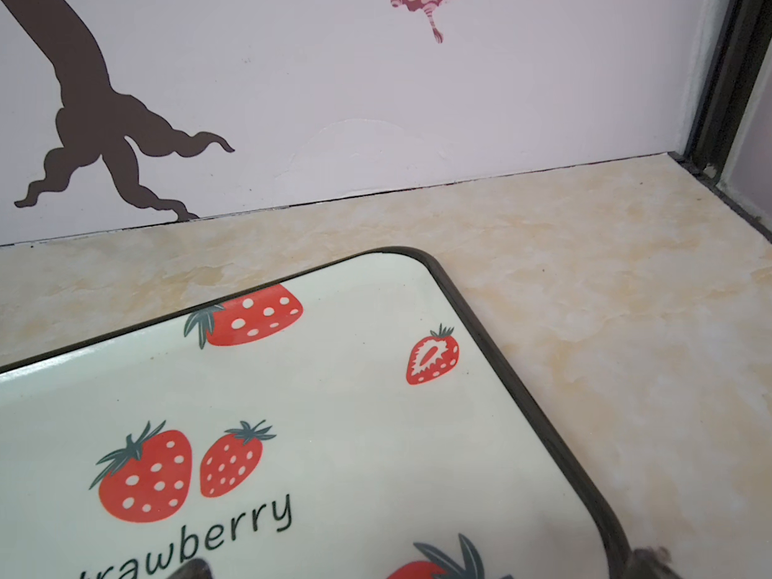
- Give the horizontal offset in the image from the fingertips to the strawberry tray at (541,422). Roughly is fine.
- Should be 0.06 metres to the right.
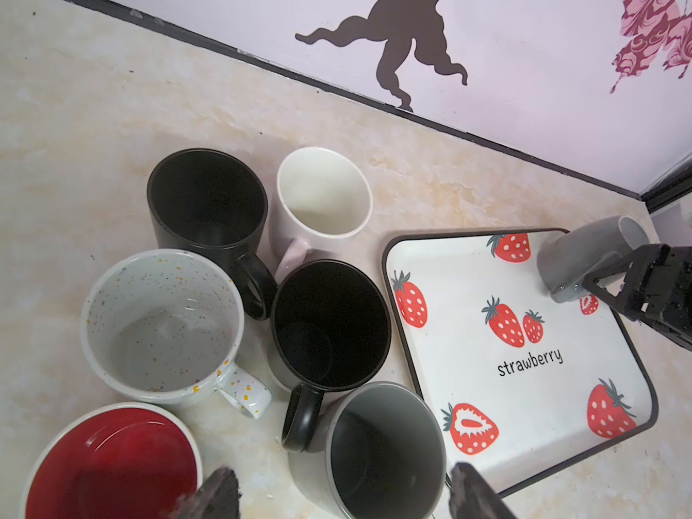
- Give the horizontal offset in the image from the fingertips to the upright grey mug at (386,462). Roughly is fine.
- Should be 0.04 metres to the right.
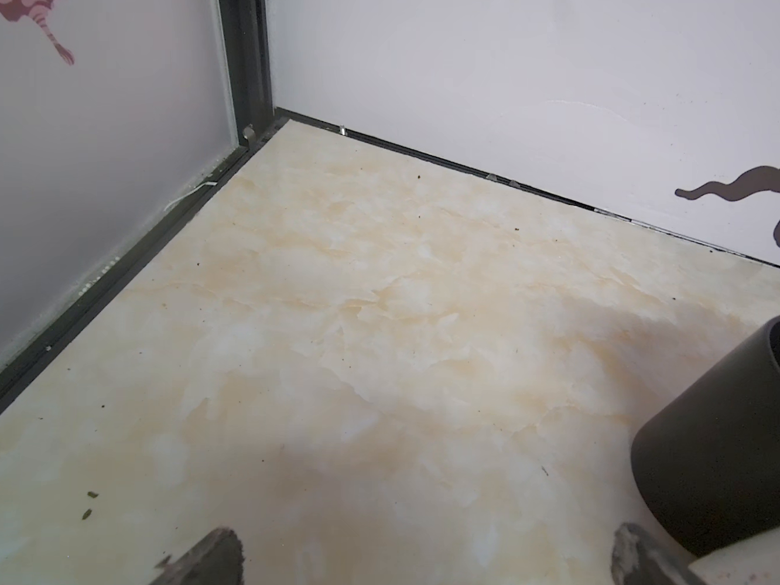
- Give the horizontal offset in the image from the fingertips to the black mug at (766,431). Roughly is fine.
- Should be 0.14 metres to the right.
